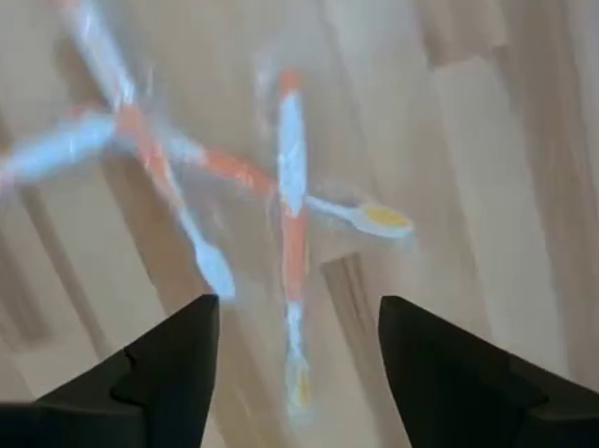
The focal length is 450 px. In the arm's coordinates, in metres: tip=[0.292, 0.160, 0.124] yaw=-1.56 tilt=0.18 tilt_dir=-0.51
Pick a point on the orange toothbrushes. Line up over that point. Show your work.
Orange toothbrushes: at (288, 242)
Spot straight below the gripper: (256, 219)
Error right in the picture ≈ 0.018 m
Error up in the picture ≈ -0.013 m
Picture right, in the arm's axes = (cos(yaw), sin(yaw)) = (cos(-1.56), sin(-1.56)) = (0.011, -1.000)
Picture up, in the arm's axes = (-sin(yaw), cos(yaw)) = (1.000, 0.011)
Move = error right × picture right + error up × picture up = 0.018 × (0.011, -1.000) + (-0.013) × (1.000, 0.011) = (-0.013, -0.018) m
Goal = tip + move = (0.292, 0.160) + (-0.013, -0.018) = (0.279, 0.142) m
Distance to move = √((-0.013)² + (-0.018)²) = 0.022 m
Lined up already (within 0.02 m)? 0.022 ≥ 0.02, so no
